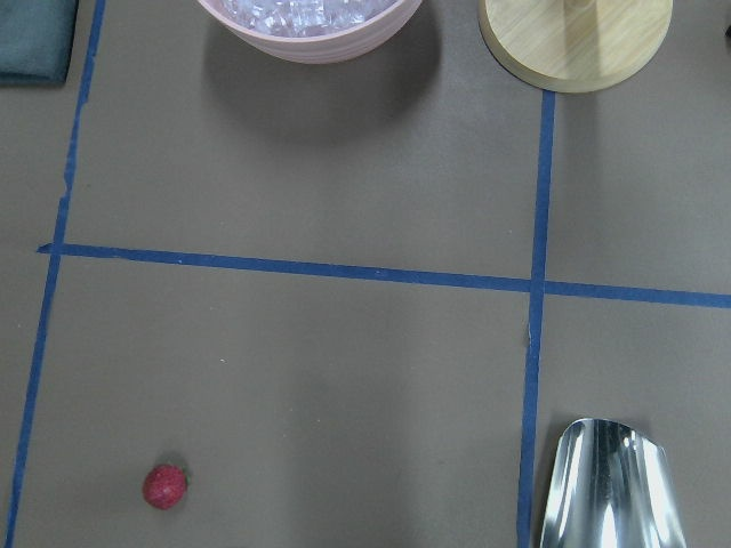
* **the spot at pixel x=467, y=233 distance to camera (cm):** 41.3
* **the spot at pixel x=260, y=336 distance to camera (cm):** 42.1
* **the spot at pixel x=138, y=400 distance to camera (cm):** 42.5
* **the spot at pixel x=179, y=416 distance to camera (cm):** 42.0
